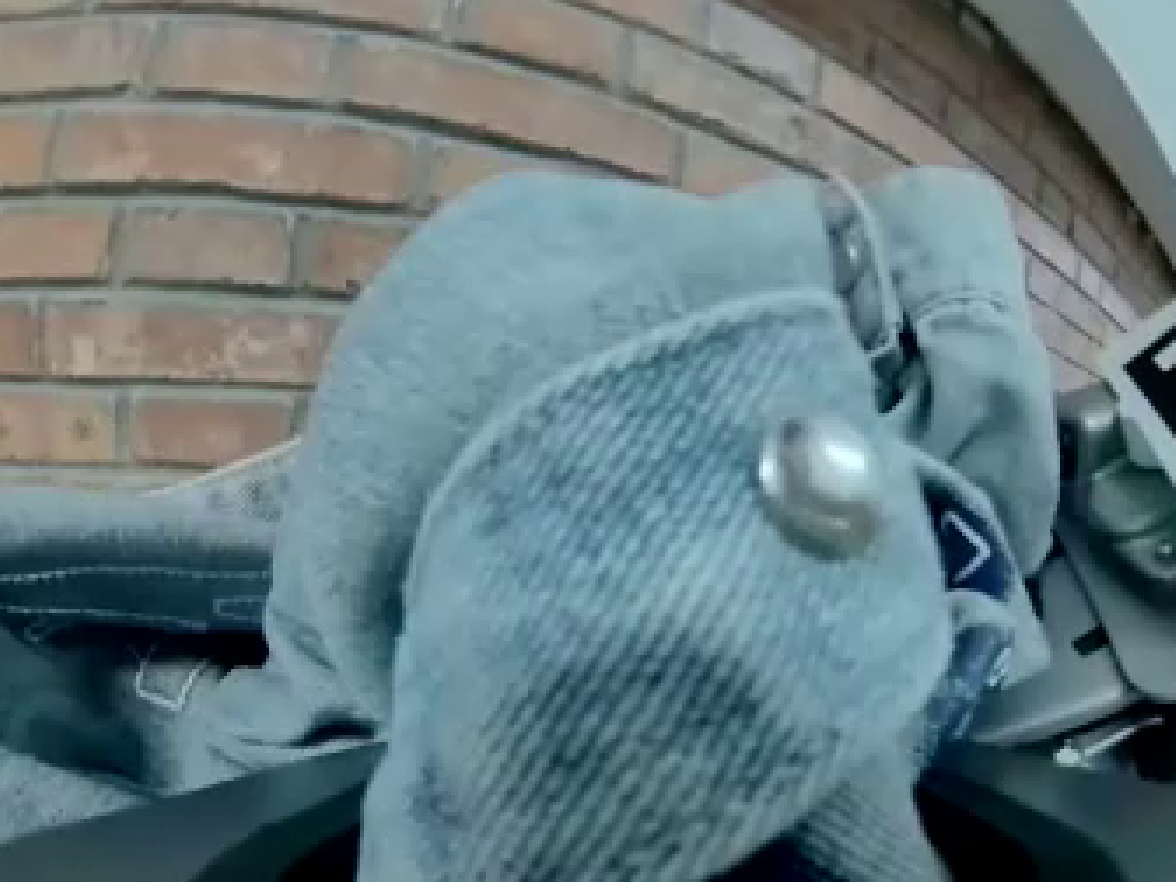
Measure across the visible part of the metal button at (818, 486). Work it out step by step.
Actual size ≈ 1.9 cm
Opposite edges: (757, 486), (880, 486)
Size in the image = 880 − 757 = 123 px
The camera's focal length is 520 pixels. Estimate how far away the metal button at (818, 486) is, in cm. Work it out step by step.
Depth = focal length × actual size / size in the image = 520 × 1.9 / 123 = 8.0 cm
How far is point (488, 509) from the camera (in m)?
0.080
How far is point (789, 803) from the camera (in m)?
0.064
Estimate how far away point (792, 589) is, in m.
0.073
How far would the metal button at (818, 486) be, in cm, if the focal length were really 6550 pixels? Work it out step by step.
Depth = focal length × actual size / size in the image = 6550 × 1.9 / 123 = 101.2 cm
